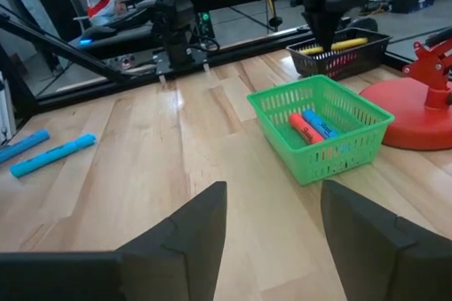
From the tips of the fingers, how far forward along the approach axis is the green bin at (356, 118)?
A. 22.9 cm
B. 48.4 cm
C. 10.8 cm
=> A. 22.9 cm
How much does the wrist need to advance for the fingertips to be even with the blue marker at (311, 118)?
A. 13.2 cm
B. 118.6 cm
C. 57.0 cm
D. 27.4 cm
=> D. 27.4 cm
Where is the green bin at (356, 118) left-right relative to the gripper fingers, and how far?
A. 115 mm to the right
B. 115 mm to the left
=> A. 115 mm to the right
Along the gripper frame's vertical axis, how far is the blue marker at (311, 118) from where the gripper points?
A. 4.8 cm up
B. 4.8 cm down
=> B. 4.8 cm down
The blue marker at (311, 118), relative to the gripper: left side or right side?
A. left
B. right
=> B. right
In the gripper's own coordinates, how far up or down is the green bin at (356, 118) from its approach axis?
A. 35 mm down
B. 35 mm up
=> A. 35 mm down
